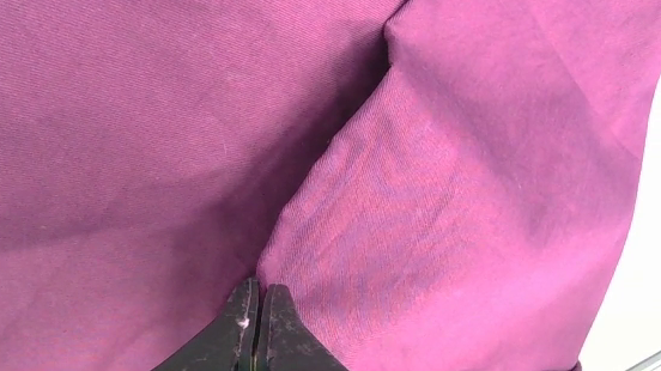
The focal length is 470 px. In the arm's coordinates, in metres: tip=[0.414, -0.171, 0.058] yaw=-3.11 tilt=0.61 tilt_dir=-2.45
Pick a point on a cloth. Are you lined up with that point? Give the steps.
Cloth: at (117, 111)
Where the gripper would land if it went straight down: (216, 235)
Offset right in the image ≈ -0.028 m
Offset up in the image ≈ 0.053 m
Image right, in the arm's axes = (cos(yaw), sin(yaw)) = (cos(-3.11), sin(-3.11)) = (-1.000, -0.032)
Image up, in the arm's axes = (-sin(yaw), cos(yaw)) = (0.032, -1.000)
Move = offset right · image right + offset up · image up = -0.028 · (-1.000, -0.032) + 0.053 · (0.032, -1.000) = (0.030, -0.052) m
Target = tip + move = (0.414, -0.171) + (0.030, -0.052) = (0.444, -0.223) m
Length of the move = √(0.030² + (-0.052)²) = 0.060 m
Lined up (within 0.02 m)? 0.060 ≥ 0.02, so no
